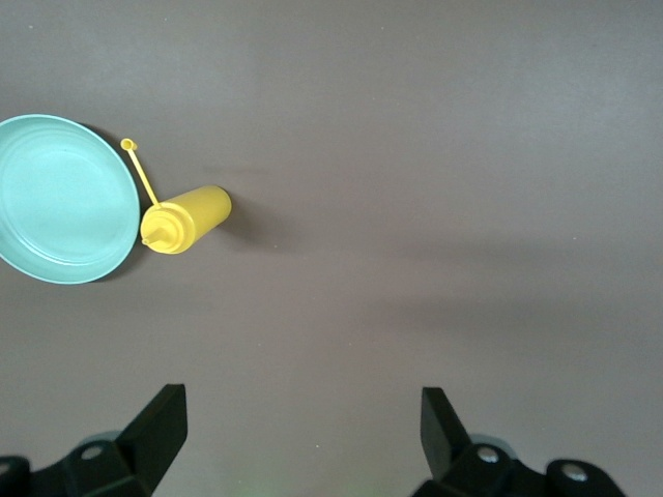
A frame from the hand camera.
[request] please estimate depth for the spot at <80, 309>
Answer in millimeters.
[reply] 525 mm.
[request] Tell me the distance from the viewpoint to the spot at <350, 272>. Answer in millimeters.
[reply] 509 mm.
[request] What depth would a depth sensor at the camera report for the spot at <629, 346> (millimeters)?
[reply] 537 mm.
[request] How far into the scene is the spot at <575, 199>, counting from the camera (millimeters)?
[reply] 485 mm.
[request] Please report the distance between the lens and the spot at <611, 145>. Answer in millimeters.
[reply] 468 mm.
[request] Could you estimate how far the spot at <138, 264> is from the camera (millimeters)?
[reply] 508 mm.
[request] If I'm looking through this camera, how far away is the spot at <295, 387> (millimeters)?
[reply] 554 mm.
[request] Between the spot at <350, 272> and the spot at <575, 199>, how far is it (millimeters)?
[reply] 289 mm.
